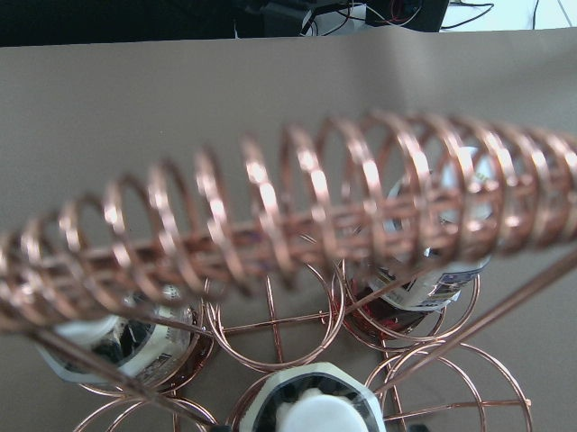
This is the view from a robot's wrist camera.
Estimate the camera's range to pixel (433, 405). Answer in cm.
34.0cm
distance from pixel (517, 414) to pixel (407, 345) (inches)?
4.0in
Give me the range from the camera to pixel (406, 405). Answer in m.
0.339m
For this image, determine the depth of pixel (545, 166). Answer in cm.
9.9cm
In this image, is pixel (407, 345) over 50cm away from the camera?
no
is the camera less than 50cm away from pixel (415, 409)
yes
